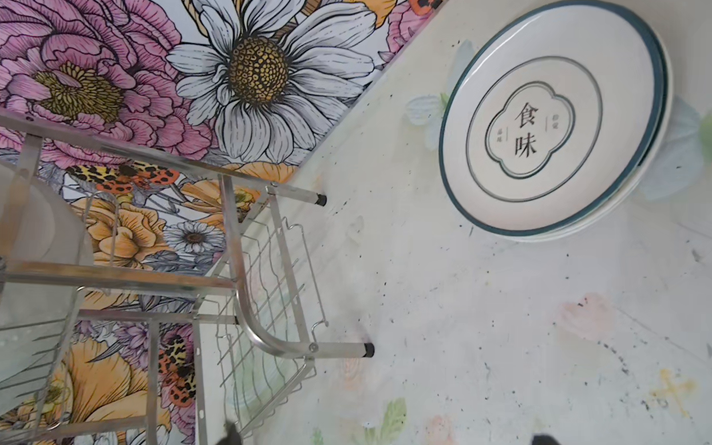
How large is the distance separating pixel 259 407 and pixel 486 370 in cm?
42.3

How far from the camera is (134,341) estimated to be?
2.934 ft

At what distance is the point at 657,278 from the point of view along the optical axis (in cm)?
24.3

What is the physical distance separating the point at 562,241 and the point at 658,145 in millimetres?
91

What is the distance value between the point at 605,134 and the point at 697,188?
6.5 cm

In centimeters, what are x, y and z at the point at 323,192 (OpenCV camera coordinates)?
(-4.8, -4.1, 59.4)

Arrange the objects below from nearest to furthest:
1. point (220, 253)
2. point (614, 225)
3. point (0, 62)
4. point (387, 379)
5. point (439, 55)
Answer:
point (614, 225) → point (387, 379) → point (439, 55) → point (0, 62) → point (220, 253)

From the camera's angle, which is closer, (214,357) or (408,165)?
(408,165)

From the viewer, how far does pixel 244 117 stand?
1.969 feet

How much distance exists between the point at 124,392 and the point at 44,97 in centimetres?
58.0

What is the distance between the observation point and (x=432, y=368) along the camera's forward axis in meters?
0.37

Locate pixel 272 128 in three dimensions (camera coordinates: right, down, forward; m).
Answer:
(-0.129, -0.137, 0.625)

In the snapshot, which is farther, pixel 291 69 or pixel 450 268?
pixel 291 69

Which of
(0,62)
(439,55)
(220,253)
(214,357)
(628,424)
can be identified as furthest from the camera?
(220,253)

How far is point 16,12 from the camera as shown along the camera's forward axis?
1.446ft

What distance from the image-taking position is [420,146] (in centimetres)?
44.5

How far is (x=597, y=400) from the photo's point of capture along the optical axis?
0.843ft

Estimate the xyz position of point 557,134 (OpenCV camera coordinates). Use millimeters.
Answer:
(161, -64, 297)

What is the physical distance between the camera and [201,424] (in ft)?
2.58

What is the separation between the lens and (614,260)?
0.27m

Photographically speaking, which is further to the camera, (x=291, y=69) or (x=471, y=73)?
(x=291, y=69)

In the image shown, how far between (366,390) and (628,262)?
0.991 ft

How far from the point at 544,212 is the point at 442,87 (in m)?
0.20
